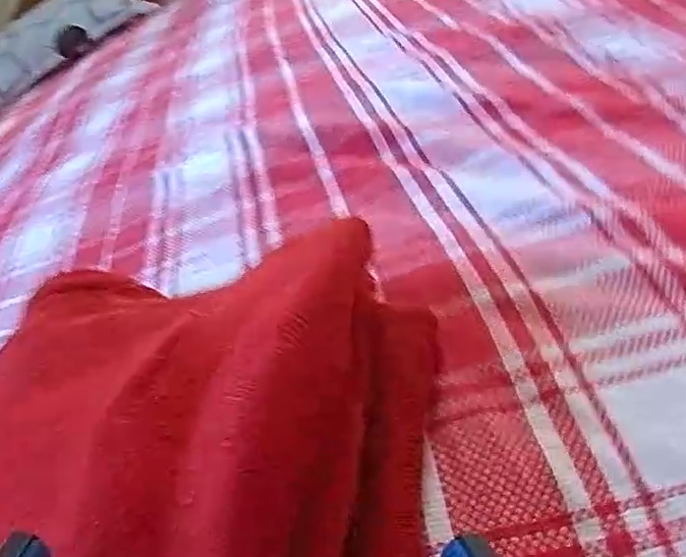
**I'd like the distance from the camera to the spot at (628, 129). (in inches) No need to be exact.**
About 12 inches.

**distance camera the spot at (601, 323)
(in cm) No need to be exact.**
About 21 centimetres.

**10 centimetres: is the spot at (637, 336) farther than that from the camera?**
Yes.

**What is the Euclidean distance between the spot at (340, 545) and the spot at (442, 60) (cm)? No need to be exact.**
About 40 centimetres.

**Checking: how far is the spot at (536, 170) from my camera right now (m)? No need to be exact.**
About 0.31 metres.

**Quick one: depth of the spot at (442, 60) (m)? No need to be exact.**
About 0.47 metres.

